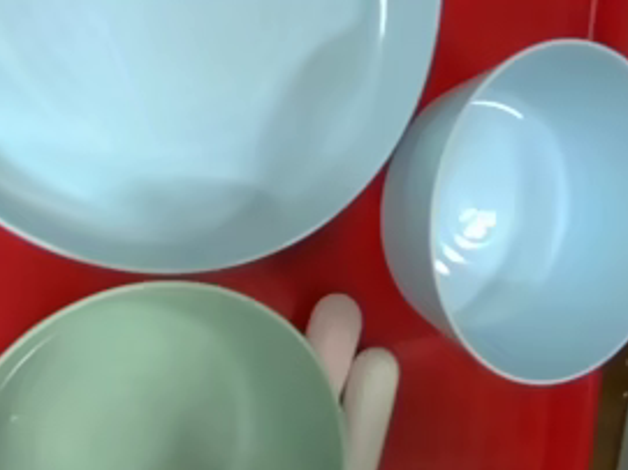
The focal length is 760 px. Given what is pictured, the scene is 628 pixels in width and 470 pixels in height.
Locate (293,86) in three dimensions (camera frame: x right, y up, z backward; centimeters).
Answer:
(-0.8, 5.1, -26.2)

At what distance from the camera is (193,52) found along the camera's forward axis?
0.799 ft

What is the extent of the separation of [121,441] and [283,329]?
0.230 feet

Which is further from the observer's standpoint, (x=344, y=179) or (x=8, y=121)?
(x=344, y=179)

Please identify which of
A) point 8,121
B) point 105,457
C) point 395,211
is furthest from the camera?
point 395,211

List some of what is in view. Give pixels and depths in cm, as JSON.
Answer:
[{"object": "green bowl", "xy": [142, 461], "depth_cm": 24.7}]

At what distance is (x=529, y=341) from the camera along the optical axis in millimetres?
293

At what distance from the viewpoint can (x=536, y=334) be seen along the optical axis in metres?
0.297

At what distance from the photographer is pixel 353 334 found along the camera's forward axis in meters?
0.277

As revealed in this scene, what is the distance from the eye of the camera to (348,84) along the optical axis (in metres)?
0.271

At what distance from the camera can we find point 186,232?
0.790ft

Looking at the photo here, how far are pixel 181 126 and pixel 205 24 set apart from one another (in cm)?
3.4

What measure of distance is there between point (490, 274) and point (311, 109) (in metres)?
0.104

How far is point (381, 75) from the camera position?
0.893 feet

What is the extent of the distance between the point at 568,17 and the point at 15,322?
248mm

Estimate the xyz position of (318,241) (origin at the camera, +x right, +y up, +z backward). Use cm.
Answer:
(0.1, -0.3, -27.4)

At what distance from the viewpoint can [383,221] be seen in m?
0.283
